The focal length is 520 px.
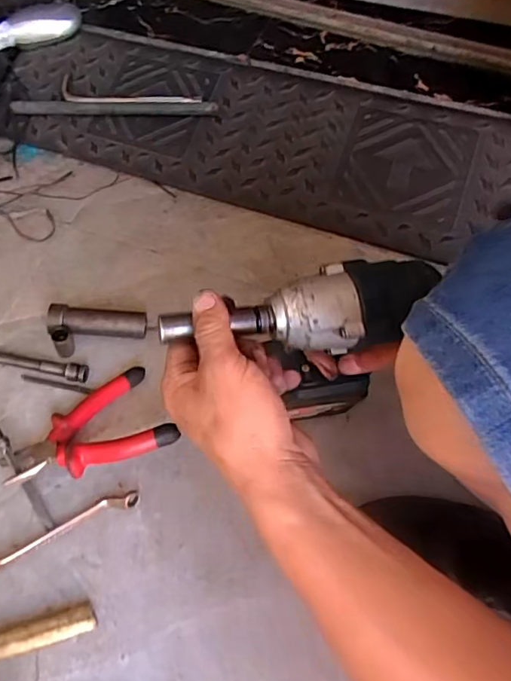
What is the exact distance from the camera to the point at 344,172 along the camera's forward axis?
2.645 ft

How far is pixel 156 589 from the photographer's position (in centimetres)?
53.3

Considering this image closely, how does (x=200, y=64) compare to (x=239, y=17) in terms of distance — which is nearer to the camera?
(x=200, y=64)

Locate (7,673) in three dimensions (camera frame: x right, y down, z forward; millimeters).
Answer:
(-234, 299, 479)

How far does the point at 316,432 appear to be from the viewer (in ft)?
2.053

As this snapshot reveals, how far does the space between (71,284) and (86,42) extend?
1.623 ft

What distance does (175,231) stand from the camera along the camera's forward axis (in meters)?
0.756

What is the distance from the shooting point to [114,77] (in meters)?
0.839

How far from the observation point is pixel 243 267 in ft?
2.428

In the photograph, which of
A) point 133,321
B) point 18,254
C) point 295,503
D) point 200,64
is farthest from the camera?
point 200,64

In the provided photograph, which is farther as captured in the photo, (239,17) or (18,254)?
(239,17)

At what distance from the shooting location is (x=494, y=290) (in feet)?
0.706

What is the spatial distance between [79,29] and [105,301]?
55.9cm

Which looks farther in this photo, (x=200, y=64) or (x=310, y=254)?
(x=200, y=64)

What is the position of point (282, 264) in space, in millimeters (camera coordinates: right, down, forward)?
(25, -117, 752)

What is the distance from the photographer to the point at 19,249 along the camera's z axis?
710mm

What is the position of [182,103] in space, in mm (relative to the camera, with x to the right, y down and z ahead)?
(-131, -399, 818)

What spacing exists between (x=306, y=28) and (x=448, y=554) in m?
0.862

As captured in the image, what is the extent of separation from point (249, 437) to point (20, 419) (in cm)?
39.6

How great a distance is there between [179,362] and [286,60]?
71.9 cm

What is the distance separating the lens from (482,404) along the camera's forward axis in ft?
0.639

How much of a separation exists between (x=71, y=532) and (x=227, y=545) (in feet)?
0.531

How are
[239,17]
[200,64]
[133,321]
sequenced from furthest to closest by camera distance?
[239,17] → [200,64] → [133,321]
